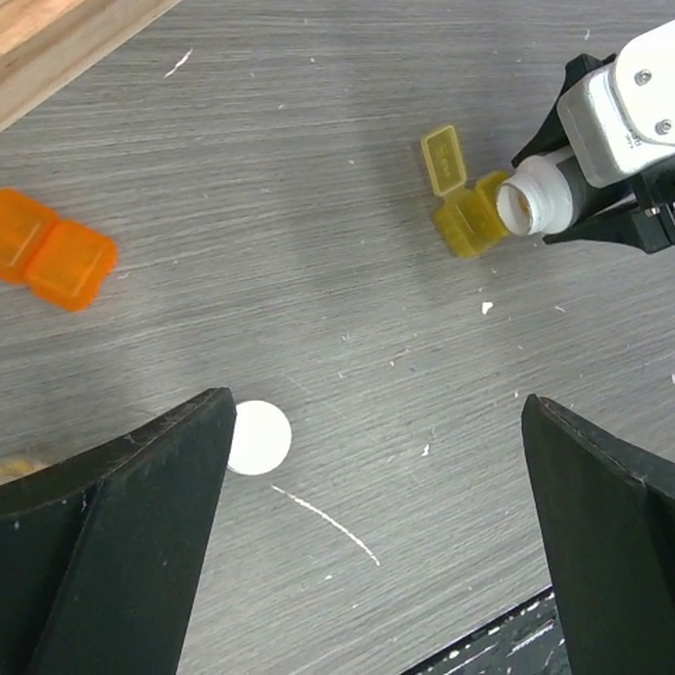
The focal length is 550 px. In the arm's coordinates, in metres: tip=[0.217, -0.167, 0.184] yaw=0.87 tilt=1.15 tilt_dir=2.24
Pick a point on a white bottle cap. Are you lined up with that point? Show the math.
White bottle cap: pixel (260, 446)
Going straight down, the gripper lands at: (254, 431)
Offset right in the picture ≈ 0.004 m
Offset up in the picture ≈ -0.008 m
Picture right, in the arm's axes = (cos(yaw), sin(yaw)) = (cos(0.87), sin(0.87)) = (0.645, 0.764)
Picture up, in the arm's axes = (-sin(yaw), cos(yaw)) = (-0.764, 0.645)
Move = offset right · picture right + offset up · picture up = 0.004 · (0.645, 0.764) + (-0.008) · (-0.764, 0.645) = (0.009, -0.002) m
Target = tip + move = (0.217, -0.167) + (0.009, -0.002) = (0.226, -0.169) m
Length of the move = √(0.009² + (-0.002)²) = 0.009 m
Lined up (within 0.02 m)? 0.009 < 0.02, so yes
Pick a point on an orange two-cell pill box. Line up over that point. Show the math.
Orange two-cell pill box: pixel (16, 239)
Going straight down, the gripper lands at: (254, 431)
Offset right in the picture ≈ -0.117 m
Offset up in the picture ≈ 0.081 m
Picture right, in the arm's axes = (cos(yaw), sin(yaw)) = (cos(0.87), sin(0.87)) = (0.645, 0.764)
Picture up, in the arm's axes = (-sin(yaw), cos(yaw)) = (-0.764, 0.645)
Move = offset right · picture right + offset up · picture up = -0.117 · (0.645, 0.764) + 0.081 · (-0.764, 0.645) = (-0.137, -0.037) m
Target = tip + move = (0.217, -0.167) + (-0.137, -0.037) = (0.080, -0.204) m
Length of the move = √((-0.137)² + (-0.037)²) = 0.142 m
Lined up already (within 0.02 m)? 0.142 ≥ 0.02, so no
